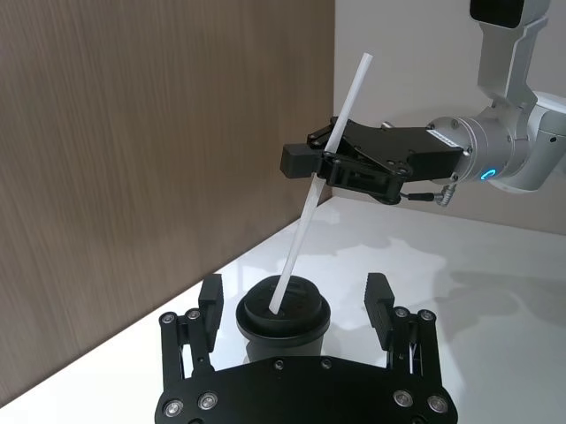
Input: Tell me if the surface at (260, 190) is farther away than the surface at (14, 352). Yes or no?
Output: Yes
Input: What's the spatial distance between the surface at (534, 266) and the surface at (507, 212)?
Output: 17.2 centimetres
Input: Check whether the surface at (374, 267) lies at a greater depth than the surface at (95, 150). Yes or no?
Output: Yes
